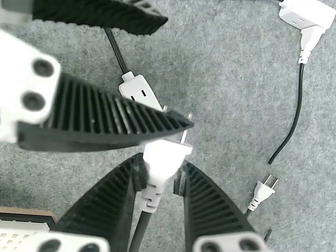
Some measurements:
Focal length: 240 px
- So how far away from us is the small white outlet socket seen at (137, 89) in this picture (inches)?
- 10.2 inches
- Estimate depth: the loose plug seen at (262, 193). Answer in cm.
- 31.0 centimetres
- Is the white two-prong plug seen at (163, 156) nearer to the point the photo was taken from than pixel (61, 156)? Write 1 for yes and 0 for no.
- 1
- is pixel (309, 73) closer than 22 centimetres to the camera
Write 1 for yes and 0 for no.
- 0
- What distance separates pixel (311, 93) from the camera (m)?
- 0.308 metres
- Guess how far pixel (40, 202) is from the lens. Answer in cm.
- 26.7 centimetres
